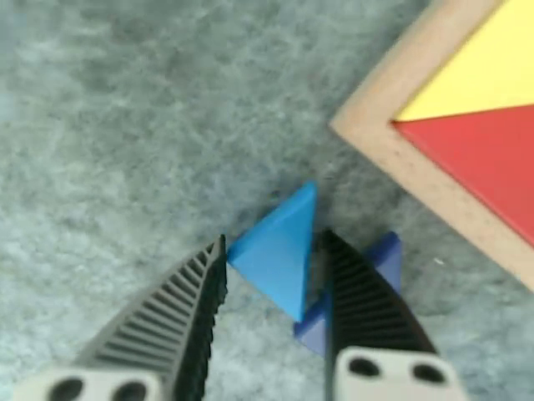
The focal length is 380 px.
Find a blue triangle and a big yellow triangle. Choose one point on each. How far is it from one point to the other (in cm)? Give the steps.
Blue triangle: at (269, 255), depth ≈ 10.8 cm
Big yellow triangle: at (488, 75), depth ≈ 8.7 cm
Offset in the image plane ≈ 6.7 cm
Depth offset = 10.8 - 8.7 = 2.1 cm
Straight-line distance = √(offset in the image plane² + depth offset²) = √(6.7² + 2.1²) = 7.0 cm
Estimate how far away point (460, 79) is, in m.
0.088
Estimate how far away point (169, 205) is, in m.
0.111
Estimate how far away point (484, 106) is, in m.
0.090
